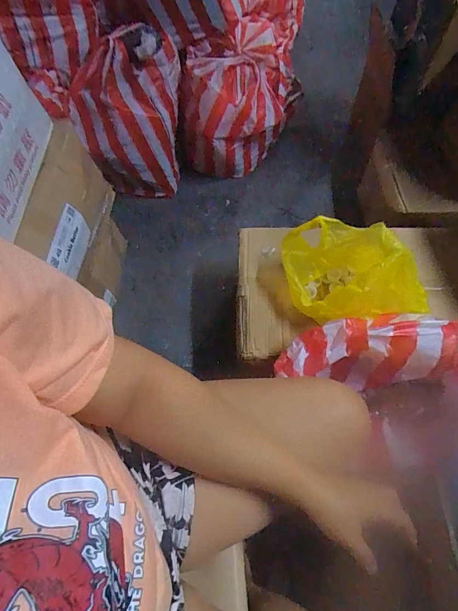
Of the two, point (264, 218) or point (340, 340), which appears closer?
point (340, 340)

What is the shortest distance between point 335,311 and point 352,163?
0.893 m

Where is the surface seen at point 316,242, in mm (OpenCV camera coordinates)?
(188, -134, 768)

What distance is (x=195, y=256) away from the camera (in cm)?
122.8

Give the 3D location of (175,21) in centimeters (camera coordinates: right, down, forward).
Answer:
(-16.1, -85.7, 108.5)

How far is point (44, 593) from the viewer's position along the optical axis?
0.198m

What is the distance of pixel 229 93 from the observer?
1.110 meters

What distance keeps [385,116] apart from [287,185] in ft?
1.246

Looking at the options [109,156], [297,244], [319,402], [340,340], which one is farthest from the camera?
[109,156]

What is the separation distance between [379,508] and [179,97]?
1.166m

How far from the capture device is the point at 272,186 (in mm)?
1348

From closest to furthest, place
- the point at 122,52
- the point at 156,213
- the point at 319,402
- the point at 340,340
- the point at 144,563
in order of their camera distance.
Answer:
1. the point at 144,563
2. the point at 319,402
3. the point at 340,340
4. the point at 122,52
5. the point at 156,213

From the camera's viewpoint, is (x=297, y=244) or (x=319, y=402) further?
(x=297, y=244)

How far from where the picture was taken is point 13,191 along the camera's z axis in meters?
0.656

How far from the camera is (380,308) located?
2.437 feet

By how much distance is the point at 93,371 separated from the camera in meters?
0.281

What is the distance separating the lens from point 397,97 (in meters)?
1.111

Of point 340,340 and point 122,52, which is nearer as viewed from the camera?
point 340,340

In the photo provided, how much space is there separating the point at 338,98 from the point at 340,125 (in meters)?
0.089

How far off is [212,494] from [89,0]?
4.903 feet

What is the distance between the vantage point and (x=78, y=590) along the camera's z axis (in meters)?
0.204

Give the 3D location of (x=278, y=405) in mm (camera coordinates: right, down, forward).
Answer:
(59, 120, 433)

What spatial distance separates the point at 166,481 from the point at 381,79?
1318 mm
